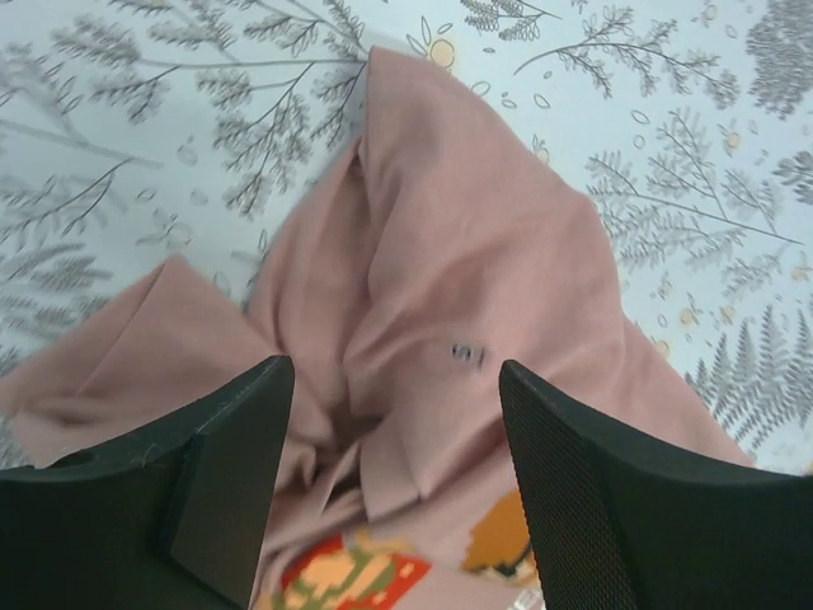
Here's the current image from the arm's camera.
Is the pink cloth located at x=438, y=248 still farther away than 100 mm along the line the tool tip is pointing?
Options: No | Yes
No
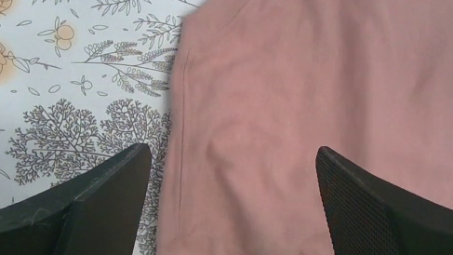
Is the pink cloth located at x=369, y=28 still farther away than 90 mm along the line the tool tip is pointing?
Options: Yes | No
Yes
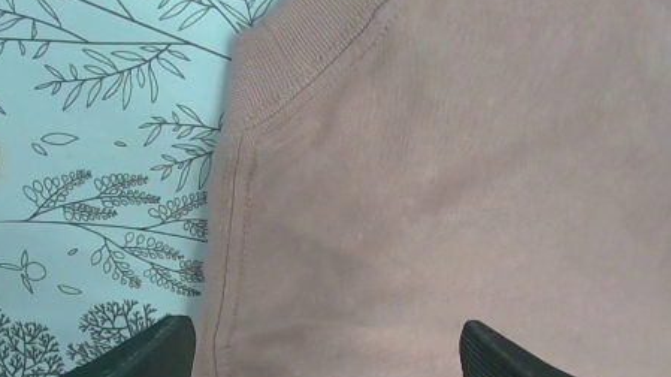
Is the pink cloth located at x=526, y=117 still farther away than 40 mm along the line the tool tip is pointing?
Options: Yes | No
Yes
